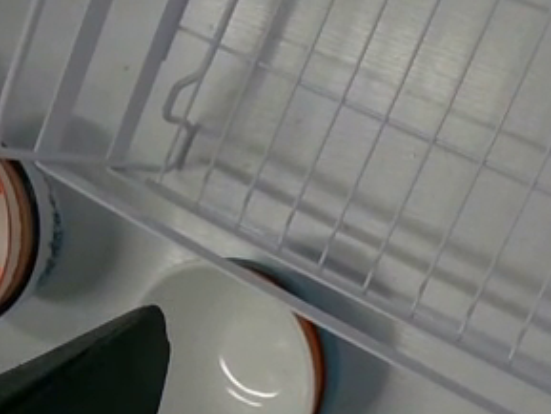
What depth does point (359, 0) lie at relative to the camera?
0.423 metres

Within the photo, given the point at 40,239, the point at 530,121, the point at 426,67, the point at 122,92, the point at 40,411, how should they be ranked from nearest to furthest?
1. the point at 40,411
2. the point at 530,121
3. the point at 426,67
4. the point at 40,239
5. the point at 122,92

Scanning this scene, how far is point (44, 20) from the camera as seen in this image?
0.524 m

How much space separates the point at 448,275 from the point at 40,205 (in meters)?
0.237

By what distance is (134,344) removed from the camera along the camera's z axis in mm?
139

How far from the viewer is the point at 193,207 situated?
18.23 inches

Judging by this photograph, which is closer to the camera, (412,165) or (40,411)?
(40,411)

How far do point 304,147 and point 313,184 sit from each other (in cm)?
2.2

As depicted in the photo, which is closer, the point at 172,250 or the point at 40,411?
the point at 40,411

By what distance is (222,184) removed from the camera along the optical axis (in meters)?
0.465

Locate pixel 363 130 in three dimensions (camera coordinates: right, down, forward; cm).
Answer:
(5.0, -4.3, 42.3)

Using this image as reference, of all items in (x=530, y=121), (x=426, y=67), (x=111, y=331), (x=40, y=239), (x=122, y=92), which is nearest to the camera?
(x=111, y=331)

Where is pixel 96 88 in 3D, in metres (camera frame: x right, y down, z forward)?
(-0.111, -0.075, 0.506)

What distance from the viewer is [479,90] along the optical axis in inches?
15.44

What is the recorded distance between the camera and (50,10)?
20.53 inches

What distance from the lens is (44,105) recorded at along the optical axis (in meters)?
0.524

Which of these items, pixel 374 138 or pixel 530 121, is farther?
pixel 374 138

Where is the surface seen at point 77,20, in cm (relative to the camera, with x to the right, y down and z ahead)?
(-12.5, -12.0, 51.3)

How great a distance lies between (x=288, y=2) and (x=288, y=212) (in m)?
0.121

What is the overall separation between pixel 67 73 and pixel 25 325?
0.725ft

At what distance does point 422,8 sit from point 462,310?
0.166m

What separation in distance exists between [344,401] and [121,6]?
0.281 m

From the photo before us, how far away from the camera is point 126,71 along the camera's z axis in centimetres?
49.5
